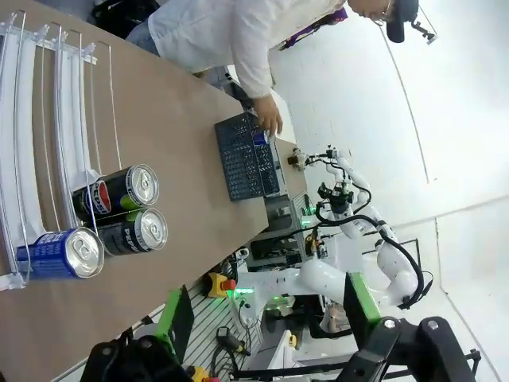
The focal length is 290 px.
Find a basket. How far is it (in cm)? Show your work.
Location: (242, 158)
Edge pixels: (239, 114), (257, 196)
Apparent size = √((257 - 239)² + (196 - 114)²) = 84 px
True size ≈ 28.4 cm
Distance from the camera = focal length · true size / apparent size = 290 · 28.4 / 84 = 98.0 cm
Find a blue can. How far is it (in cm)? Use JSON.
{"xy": [60, 252], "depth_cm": 23.2}
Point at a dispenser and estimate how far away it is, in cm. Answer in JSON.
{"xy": [48, 119], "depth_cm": 35.1}
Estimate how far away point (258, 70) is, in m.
0.757
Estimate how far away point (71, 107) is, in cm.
39.5
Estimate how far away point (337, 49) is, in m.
3.974
